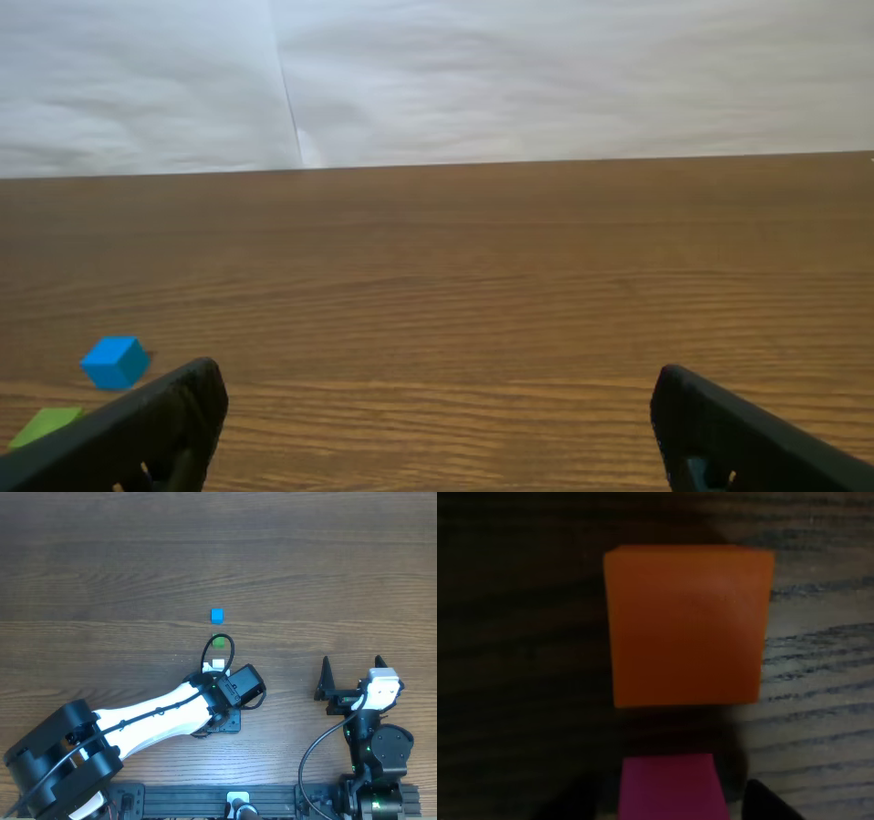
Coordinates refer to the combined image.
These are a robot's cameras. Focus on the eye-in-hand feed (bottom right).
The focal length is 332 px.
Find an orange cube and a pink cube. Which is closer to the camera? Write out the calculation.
Orange cube: at (686, 626), depth ≈ 5.3 cm
Pink cube: at (673, 819), depth ≈ 7.4 cm
Depths: 5.3 < 7.4
Closer to the camera: orange cube
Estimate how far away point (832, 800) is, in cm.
10.3
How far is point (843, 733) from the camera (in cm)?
9.4
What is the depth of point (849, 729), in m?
0.093
